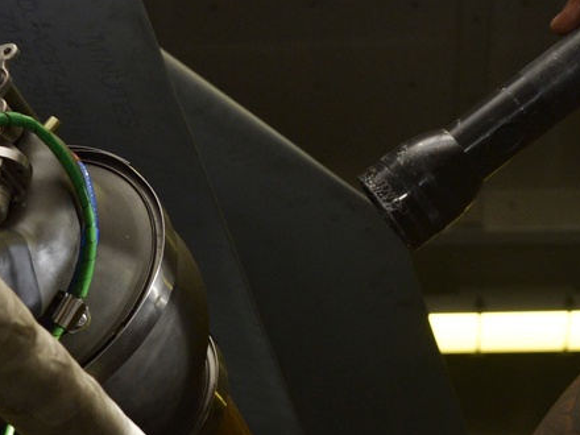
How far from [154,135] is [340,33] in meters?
1.68

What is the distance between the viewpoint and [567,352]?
376cm

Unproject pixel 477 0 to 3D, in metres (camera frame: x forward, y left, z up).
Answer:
(2.92, -0.44, 0.51)

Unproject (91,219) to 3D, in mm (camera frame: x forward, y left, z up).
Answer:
(1052, 163, -1)

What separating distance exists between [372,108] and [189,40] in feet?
1.62

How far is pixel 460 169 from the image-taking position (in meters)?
1.16

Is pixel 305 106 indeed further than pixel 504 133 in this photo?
Yes

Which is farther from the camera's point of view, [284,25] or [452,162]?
[284,25]

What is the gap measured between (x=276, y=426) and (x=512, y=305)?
2.08 m

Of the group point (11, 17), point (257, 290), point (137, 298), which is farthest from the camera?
point (257, 290)

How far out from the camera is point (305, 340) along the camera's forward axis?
1803 millimetres

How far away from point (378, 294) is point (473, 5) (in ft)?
4.37

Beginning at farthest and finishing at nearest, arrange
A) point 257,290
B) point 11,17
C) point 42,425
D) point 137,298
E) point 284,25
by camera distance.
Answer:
point 284,25 > point 257,290 > point 11,17 > point 137,298 > point 42,425

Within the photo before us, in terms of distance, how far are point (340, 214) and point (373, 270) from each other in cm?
10

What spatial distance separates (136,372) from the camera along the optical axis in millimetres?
1102

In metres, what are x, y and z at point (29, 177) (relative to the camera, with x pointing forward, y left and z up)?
(1.08, 0.22, 0.03)

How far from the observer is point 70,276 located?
105 cm

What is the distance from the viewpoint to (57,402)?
69 cm

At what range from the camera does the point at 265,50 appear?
309 cm

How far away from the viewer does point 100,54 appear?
4.56 ft

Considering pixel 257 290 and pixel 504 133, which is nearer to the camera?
pixel 504 133

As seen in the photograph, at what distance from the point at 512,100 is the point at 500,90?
0.02 meters

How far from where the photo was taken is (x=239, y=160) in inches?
68.6
